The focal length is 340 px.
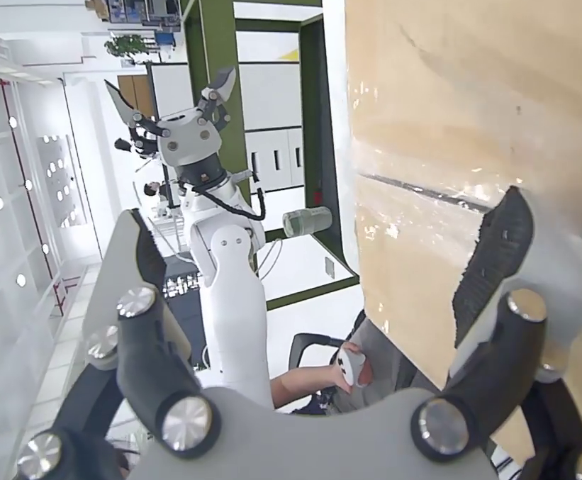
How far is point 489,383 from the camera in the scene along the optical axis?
2.58 inches

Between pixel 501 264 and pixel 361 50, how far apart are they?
155 millimetres

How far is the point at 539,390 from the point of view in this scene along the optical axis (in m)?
0.076

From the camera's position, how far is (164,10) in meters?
4.528

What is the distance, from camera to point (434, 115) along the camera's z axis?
0.479 feet

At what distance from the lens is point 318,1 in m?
0.603

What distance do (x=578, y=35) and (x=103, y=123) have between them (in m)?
6.665

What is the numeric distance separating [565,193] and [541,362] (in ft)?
0.198

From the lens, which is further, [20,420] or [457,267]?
[20,420]

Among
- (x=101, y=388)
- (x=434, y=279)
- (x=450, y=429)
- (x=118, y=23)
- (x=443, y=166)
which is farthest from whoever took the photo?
(x=118, y=23)

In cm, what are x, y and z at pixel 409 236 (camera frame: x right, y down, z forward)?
(6.5, -0.1, 18.7)

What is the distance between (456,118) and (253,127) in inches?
65.40

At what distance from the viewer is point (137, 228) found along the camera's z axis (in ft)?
0.362

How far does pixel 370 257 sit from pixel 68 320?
7.394 m

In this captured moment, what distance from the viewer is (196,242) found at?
0.446 m

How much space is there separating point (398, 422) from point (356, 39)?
0.194 metres

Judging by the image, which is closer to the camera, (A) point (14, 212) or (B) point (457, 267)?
(B) point (457, 267)

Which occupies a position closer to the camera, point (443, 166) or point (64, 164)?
point (443, 166)

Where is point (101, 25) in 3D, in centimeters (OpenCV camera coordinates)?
(-280.0, -308.0, 464.5)

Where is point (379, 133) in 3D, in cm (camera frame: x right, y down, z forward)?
(5.0, -6.2, 19.0)

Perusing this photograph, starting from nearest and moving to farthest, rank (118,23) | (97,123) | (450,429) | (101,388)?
(450,429)
(101,388)
(118,23)
(97,123)

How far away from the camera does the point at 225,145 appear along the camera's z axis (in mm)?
583

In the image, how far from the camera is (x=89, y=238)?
643.9cm
